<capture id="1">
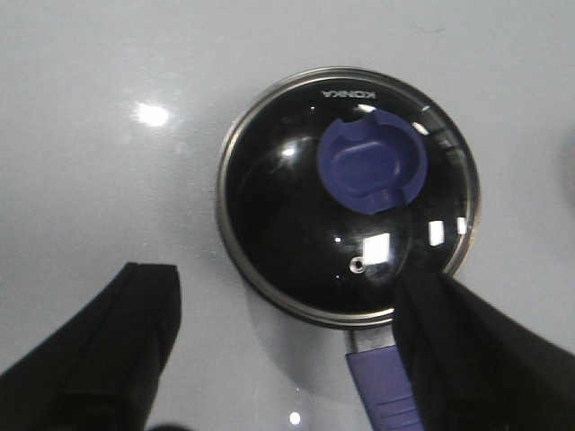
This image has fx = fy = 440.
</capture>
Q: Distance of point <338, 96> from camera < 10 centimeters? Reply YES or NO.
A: NO.
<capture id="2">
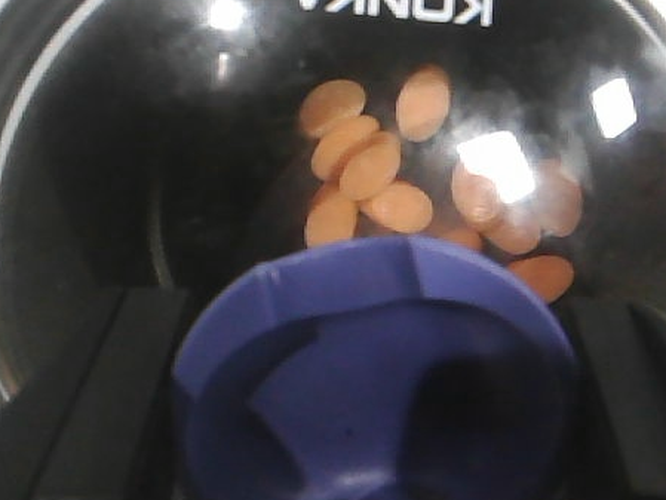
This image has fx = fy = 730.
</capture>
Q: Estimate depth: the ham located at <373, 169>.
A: Around 24.2 centimeters.
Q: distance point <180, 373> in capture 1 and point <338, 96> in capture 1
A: Around 23.1 centimeters.
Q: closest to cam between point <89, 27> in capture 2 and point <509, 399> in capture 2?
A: Point <509, 399> in capture 2.
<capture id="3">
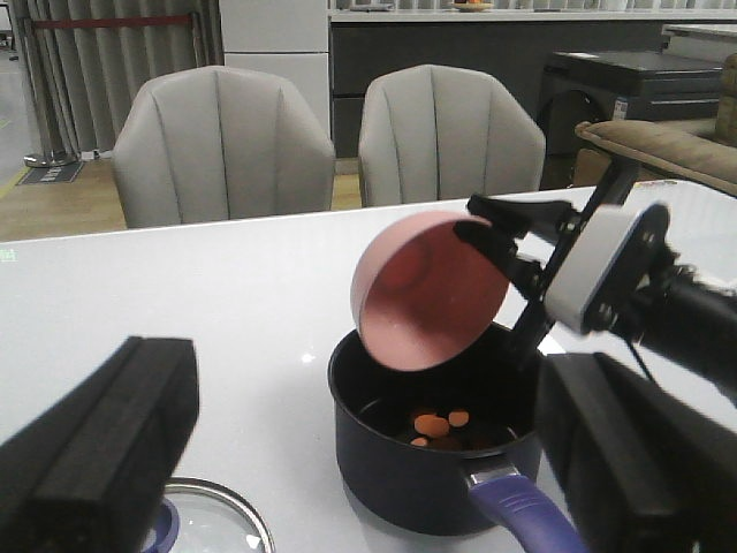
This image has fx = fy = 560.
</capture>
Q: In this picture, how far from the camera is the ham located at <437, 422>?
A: Around 47.3 centimeters.
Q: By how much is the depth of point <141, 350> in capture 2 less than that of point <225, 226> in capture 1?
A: 16.7 centimeters.
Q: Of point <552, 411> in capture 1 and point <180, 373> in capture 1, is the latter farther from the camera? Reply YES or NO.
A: YES.
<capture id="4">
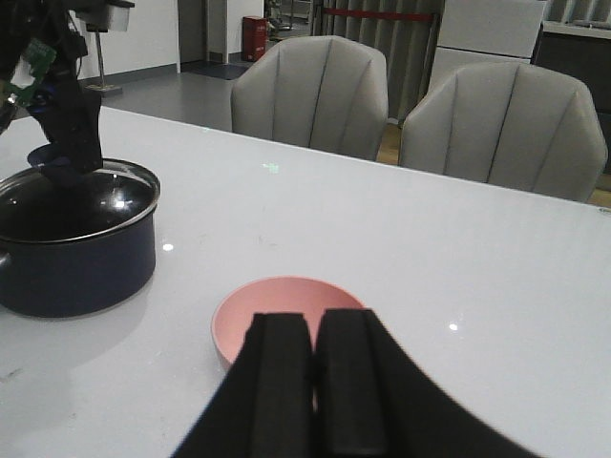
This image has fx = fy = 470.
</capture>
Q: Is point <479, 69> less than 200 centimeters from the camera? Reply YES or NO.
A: YES.
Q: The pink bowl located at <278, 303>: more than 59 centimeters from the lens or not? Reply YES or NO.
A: NO.
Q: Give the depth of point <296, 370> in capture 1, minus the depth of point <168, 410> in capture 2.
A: 23.9 centimeters.
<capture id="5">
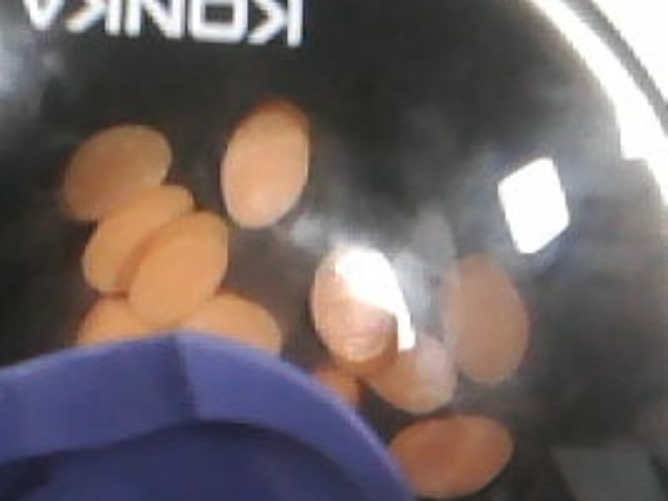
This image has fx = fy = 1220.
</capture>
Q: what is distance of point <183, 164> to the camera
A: Around 24.3 centimeters.
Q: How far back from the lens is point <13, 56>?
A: Around 22.1 centimeters.
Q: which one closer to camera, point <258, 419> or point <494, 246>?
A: Point <258, 419>.
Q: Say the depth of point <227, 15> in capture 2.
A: Around 19.0 centimeters.
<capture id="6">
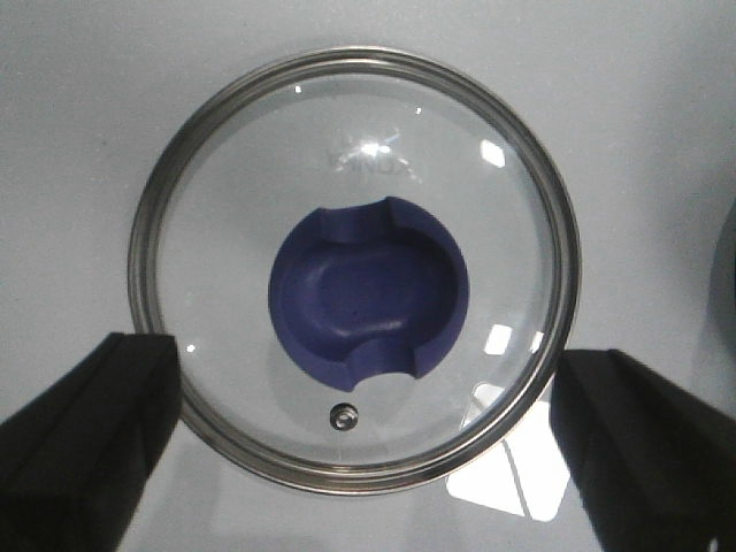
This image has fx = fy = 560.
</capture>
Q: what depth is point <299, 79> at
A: Around 22.4 centimeters.
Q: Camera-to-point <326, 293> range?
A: Around 17.9 centimeters.
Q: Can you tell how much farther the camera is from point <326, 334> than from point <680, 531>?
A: Around 10.7 centimeters.
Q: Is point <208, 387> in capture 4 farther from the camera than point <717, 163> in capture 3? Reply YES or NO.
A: NO.
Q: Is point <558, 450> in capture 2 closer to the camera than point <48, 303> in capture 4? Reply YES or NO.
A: YES.
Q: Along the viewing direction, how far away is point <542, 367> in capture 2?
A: Around 9.6 centimeters.
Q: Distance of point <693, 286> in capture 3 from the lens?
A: Around 32.0 centimeters.
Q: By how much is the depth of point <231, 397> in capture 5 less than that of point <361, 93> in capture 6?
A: 10.8 centimeters.
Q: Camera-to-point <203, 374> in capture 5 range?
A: Around 11.8 centimeters.
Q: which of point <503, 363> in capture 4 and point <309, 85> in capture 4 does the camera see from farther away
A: Point <309, 85> in capture 4.
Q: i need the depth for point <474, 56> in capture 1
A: Around 43.1 centimeters.
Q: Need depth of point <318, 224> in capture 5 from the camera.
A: Around 24.7 centimeters.
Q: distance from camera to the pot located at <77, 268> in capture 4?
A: Around 43.0 centimeters.
